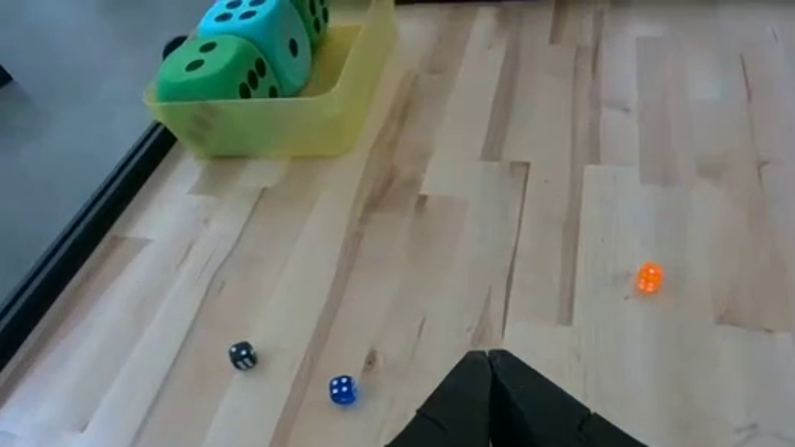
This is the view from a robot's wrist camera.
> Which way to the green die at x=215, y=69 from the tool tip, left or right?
Left
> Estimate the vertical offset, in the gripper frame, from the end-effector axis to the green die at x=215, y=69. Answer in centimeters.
Up 8.1 cm
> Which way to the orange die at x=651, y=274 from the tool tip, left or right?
Right
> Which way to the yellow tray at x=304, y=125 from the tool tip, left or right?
Left
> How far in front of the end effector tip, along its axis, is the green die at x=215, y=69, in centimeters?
35.5 cm
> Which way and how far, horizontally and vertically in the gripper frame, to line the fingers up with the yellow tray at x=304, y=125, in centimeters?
Left 13.1 cm, up 3.6 cm
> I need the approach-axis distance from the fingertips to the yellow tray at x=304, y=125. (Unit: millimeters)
352 mm
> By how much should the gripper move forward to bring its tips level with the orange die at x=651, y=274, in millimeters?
212 mm
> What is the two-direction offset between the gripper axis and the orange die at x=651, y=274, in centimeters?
Right 12.6 cm, down 5.2 cm
